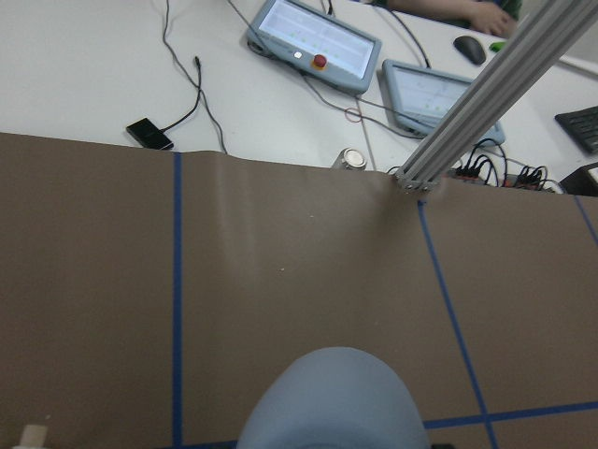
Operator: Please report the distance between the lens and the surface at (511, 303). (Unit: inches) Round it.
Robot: About 27 inches from the camera.
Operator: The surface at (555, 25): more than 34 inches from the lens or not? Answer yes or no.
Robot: No
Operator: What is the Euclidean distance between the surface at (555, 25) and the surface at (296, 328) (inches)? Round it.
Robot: roughly 18 inches
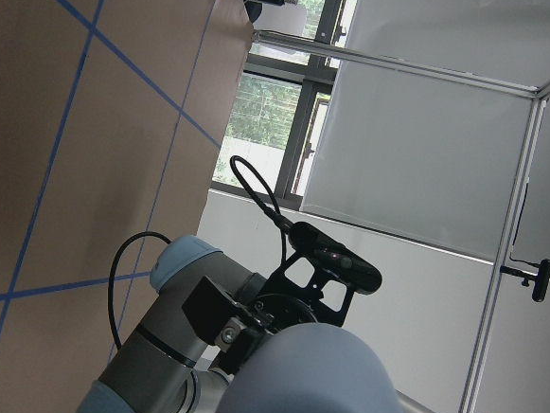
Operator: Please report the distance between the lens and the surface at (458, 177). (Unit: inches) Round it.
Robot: About 101 inches from the camera.
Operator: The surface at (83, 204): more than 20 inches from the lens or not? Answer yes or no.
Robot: Yes
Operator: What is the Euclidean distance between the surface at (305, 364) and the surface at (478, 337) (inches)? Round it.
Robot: roughly 51 inches
